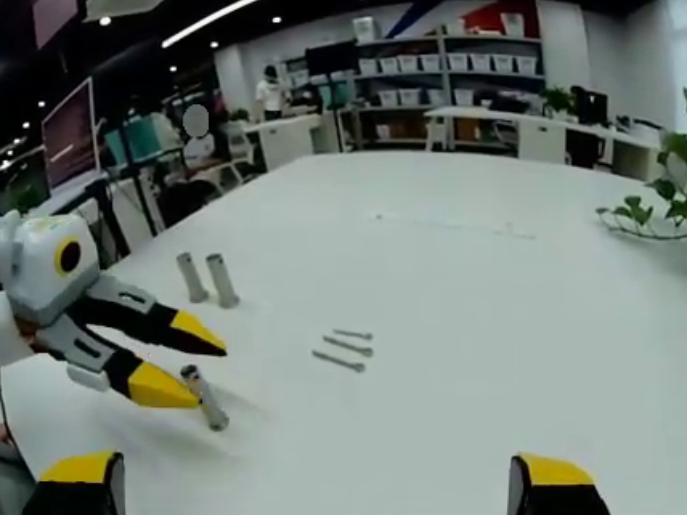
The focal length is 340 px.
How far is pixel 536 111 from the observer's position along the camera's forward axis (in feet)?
10.079

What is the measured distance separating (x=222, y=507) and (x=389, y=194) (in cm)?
62.3

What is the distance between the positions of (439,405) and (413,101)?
5419 millimetres

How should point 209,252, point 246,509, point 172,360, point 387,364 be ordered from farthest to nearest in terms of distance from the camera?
point 209,252 > point 172,360 > point 387,364 > point 246,509

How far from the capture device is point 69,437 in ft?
0.708

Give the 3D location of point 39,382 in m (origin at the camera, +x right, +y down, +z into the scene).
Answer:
(-0.388, 0.146, 0.286)

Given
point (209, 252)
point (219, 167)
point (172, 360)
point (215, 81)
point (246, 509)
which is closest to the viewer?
point (246, 509)

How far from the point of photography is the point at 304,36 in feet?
16.360

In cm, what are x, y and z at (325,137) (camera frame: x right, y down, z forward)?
(-19.0, -147.1, 398.5)

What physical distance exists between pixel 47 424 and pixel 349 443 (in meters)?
0.322

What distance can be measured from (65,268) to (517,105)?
12.472 ft

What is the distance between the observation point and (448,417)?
8.74 inches

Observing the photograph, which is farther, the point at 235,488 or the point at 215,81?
the point at 215,81

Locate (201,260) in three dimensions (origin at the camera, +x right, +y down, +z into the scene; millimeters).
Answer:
(-231, 1, 526)

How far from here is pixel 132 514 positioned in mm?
156

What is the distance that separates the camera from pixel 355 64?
11.543 feet

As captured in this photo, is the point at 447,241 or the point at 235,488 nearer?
the point at 235,488

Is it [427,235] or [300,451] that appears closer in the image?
[300,451]

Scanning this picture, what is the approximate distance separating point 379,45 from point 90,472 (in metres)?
5.799

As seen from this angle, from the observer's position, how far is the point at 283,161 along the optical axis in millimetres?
3560

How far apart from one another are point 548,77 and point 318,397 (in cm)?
531.7

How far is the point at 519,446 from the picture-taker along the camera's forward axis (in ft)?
0.619

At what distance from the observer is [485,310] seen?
1.075 feet
